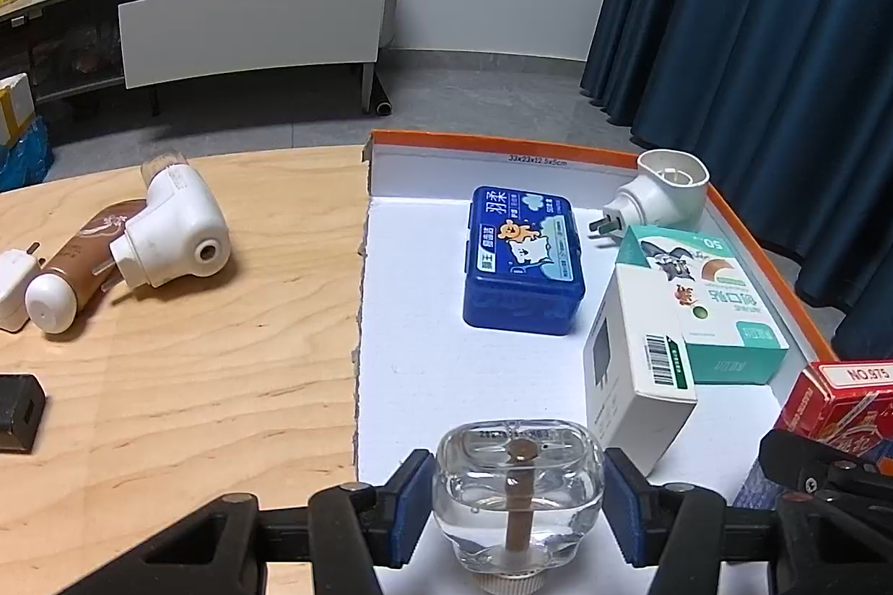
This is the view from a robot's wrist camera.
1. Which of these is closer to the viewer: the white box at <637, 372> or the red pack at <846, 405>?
the red pack
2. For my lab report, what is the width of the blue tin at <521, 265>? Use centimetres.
5.8 cm
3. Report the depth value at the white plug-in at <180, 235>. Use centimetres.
23.1 cm
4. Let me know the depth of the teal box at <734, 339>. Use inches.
10.2 in
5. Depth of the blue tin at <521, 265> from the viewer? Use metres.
0.264 m
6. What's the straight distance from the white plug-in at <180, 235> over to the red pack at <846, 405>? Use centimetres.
30.2 cm
